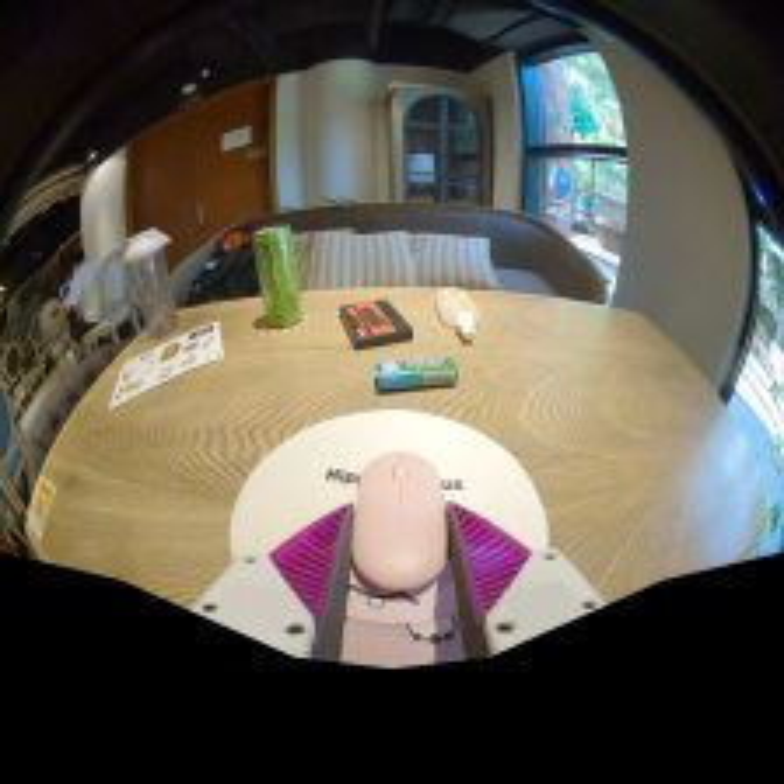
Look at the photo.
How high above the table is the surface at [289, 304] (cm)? 3.6
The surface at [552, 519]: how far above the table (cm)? 0.0
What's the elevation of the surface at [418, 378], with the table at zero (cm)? 1.6
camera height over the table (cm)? 19.8
